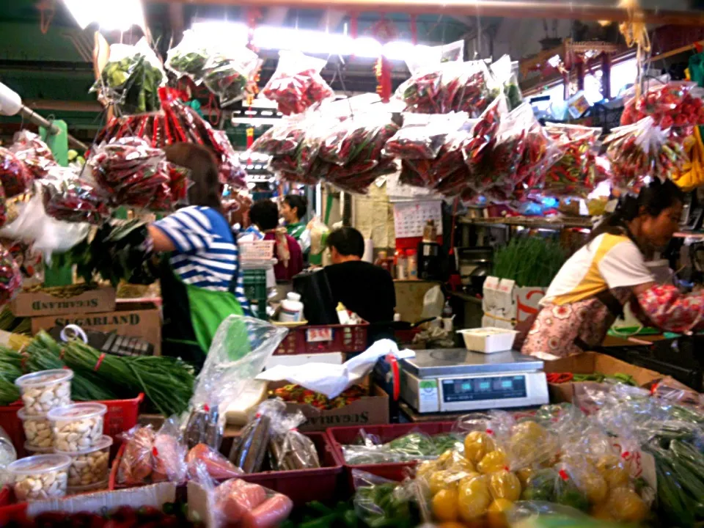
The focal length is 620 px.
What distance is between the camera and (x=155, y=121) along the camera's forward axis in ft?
8.99

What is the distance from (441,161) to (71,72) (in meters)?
5.10

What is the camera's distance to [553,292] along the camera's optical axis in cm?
309

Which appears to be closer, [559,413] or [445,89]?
[559,413]

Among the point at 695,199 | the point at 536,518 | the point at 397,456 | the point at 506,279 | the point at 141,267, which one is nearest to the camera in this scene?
the point at 536,518

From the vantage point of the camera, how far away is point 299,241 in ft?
23.7

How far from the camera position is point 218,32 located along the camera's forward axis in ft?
8.82

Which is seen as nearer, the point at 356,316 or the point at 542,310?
the point at 542,310

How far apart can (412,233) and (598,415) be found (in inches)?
141

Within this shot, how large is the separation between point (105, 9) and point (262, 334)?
126cm

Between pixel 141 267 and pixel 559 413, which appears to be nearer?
pixel 559 413

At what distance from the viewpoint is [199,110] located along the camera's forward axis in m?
3.69

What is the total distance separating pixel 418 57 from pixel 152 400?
6.04 feet

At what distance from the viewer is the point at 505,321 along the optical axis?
4.98 metres

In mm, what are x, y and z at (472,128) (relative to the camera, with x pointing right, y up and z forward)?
(488, 547, 2516)

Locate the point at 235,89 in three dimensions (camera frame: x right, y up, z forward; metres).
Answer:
(-0.50, 0.76, 2.69)

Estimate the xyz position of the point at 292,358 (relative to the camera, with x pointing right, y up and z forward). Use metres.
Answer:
(-0.32, -0.51, 3.35)

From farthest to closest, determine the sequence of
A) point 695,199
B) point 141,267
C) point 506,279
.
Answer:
point 506,279 → point 695,199 → point 141,267

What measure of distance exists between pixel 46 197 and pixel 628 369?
97.1 inches

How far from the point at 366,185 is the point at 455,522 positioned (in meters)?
1.65

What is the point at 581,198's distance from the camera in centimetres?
298

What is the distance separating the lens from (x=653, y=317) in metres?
2.66

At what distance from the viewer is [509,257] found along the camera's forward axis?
507 centimetres
